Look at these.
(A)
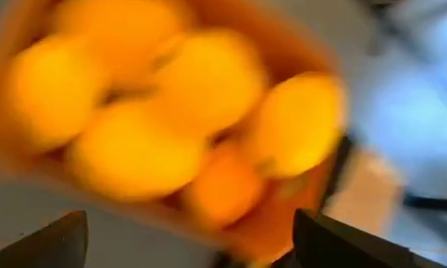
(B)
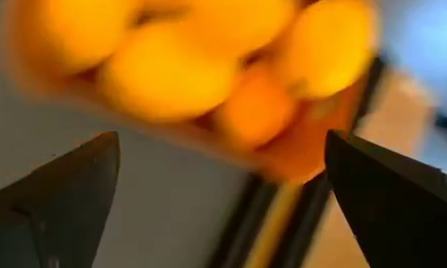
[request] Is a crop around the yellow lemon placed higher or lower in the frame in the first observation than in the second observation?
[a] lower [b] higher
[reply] a
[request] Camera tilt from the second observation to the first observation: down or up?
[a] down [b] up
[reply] b
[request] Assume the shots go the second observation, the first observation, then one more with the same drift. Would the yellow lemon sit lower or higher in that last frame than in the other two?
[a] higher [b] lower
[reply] b
